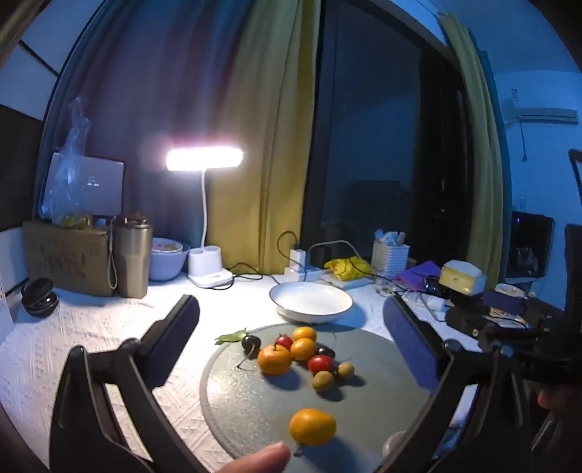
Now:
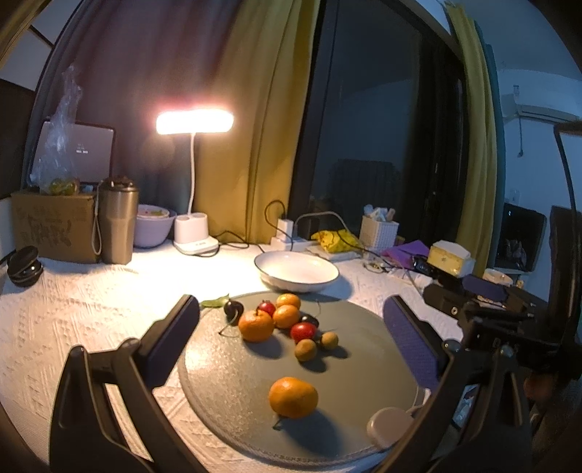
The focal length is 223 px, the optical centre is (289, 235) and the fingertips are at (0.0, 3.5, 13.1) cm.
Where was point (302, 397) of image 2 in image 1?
[321, 426]
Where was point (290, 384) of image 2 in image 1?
[309, 416]
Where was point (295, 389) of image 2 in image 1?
[314, 420]
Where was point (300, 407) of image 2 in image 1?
[319, 436]
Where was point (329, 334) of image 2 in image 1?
[345, 364]
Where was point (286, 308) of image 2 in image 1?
[303, 341]
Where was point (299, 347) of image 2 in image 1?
[317, 379]
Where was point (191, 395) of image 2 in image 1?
[214, 427]
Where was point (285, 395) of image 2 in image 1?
[305, 426]
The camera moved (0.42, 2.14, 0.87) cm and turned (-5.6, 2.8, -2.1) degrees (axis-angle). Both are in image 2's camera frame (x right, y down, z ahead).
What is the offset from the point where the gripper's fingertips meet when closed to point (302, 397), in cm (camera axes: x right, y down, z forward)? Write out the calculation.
Same point in image 1: (321, 426)
Lens distortion: too large to triangulate
Estimated depth ≈ 14.6 cm
Right of the camera ≈ 1.0 cm
Down from the camera ≈ 13.1 cm
Offset = (right, down, depth) - fingertips = (1.0, 13.1, 14.6) - (0.0, 3.5, 13.1) = (1.0, 9.6, 1.5) cm
Between the fingers? no
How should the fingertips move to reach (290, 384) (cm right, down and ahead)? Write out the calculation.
Same point in image 1: (309, 416)
Lens distortion: too large to triangulate
Estimated depth ≈ 15.4 cm
Right of the camera ≈ 0.1 cm
Down from the camera ≈ 12.3 cm
Offset = (right, down, depth) - fingertips = (0.1, 12.3, 15.4) - (0.0, 3.5, 13.1) = (0.1, 8.8, 2.3) cm
Between the fingers? no
